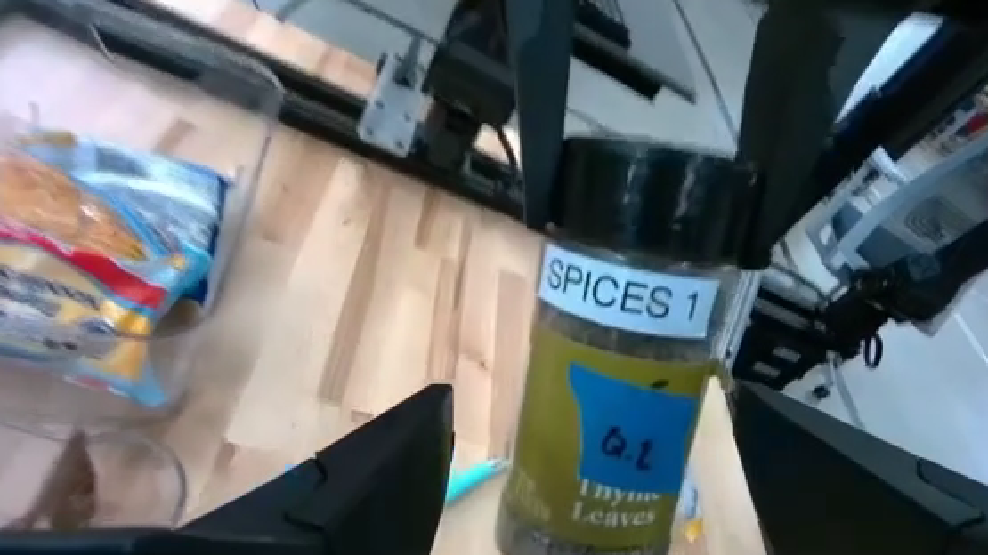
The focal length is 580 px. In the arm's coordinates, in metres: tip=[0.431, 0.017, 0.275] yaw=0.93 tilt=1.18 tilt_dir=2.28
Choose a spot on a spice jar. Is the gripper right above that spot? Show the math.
Spice jar: at (622, 433)
Spot straight below the gripper: (553, 450)
Gap right in the image ≈ 0.009 m
Gap up in the image ≈ 0.001 m
Image right, in the arm's axes = (cos(yaw), sin(yaw)) = (cos(0.93), sin(0.93)) = (0.598, 0.802)
Image up, in the arm's axes = (-sin(yaw), cos(yaw)) = (-0.802, 0.598)
Move = gap right × image right + gap up × image up = 0.009 × (0.598, 0.802) + 0.001 × (-0.802, 0.598) = (0.005, 0.008) m
Goal = tip + move = (0.431, 0.017) + (0.005, 0.008) = (0.436, 0.025) m
Length of the move = √(0.005² + 0.008²) = 0.009 m
Lined up (within 0.02 m)? 0.009 < 0.02, so yes
